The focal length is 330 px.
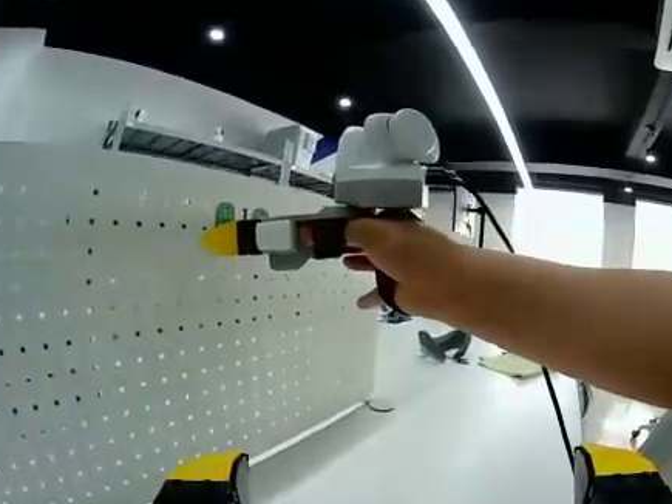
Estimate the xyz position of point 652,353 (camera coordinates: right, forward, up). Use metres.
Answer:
(0.174, 0.111, -0.050)

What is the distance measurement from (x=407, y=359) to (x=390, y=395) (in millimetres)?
281

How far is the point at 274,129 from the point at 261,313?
3.111 metres

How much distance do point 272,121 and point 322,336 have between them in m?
3.355

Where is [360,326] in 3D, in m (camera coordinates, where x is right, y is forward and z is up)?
(0.044, 0.582, -0.136)

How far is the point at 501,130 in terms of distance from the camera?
312.2 centimetres

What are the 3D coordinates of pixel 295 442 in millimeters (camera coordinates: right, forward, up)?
(-75, 445, -289)

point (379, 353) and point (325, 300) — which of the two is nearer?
point (325, 300)

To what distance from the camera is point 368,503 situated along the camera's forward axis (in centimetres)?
30.6

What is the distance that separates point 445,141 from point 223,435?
4991mm

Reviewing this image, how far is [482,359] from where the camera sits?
908mm

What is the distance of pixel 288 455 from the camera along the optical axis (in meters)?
0.409

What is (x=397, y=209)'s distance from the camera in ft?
0.776

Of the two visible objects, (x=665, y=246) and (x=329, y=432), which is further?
(x=665, y=246)

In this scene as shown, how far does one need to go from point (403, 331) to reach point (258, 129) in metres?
2.761

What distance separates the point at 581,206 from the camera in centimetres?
448.6

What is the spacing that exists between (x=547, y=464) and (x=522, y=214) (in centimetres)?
566.2

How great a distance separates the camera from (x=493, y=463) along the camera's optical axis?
37.0 cm

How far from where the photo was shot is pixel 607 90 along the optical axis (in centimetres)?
217.8

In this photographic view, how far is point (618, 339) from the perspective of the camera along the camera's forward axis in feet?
0.418

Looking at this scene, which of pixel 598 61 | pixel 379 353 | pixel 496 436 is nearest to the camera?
pixel 496 436

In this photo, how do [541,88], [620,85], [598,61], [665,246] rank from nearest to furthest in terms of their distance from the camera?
[598,61] < [620,85] < [541,88] < [665,246]
